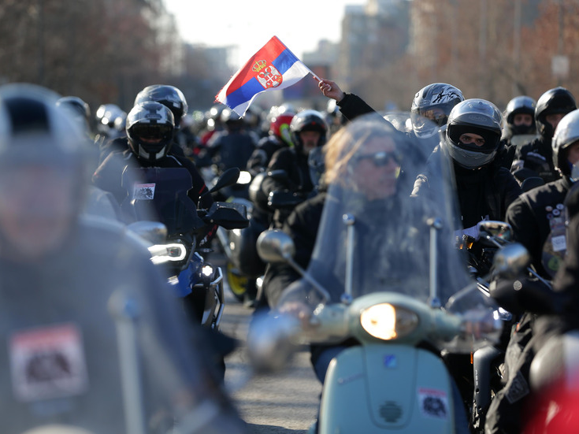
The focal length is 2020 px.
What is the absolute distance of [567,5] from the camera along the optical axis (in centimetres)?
7261

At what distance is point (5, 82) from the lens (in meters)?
61.7

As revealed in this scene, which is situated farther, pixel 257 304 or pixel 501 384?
pixel 501 384

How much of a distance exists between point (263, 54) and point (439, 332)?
6.64m

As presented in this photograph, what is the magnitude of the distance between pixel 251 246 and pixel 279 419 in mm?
3317

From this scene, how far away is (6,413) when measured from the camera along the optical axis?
520cm

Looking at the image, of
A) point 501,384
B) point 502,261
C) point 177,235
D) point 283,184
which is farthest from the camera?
point 283,184

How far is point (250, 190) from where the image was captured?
20.9m

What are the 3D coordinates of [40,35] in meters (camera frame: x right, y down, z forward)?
(-9.63, -7.04, 77.79)

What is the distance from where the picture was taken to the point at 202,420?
563cm

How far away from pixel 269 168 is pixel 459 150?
356 inches

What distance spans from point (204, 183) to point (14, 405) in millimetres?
8783

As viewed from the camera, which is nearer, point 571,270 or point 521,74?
point 571,270

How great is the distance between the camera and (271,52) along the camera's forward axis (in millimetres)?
13539

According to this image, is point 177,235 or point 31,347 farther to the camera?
point 177,235

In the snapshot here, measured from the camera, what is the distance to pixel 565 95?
729 inches

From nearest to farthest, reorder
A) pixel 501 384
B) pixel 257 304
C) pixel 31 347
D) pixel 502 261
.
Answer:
pixel 31 347, pixel 502 261, pixel 257 304, pixel 501 384

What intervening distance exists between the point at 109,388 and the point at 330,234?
240 cm

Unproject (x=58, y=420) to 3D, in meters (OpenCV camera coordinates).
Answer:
(-0.60, 0.53, 5.23)

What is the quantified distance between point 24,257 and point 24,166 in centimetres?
26

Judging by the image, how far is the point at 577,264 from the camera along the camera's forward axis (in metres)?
7.18

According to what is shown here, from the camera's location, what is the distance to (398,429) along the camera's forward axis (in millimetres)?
6636

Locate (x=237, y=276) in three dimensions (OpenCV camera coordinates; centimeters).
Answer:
(-60, 70, 2340)
